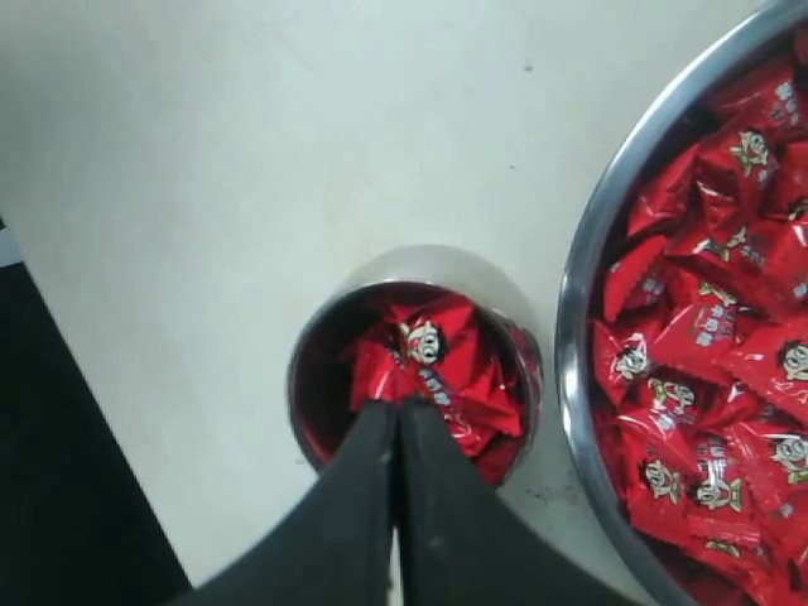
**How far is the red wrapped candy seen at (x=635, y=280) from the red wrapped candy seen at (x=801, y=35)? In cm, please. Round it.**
8

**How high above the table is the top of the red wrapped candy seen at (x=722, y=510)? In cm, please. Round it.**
3

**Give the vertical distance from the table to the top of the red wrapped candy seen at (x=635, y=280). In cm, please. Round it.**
4

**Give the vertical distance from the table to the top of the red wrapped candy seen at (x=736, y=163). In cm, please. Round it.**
4

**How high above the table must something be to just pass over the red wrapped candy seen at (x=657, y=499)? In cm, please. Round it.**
4

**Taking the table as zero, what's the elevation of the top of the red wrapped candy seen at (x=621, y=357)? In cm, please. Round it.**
2

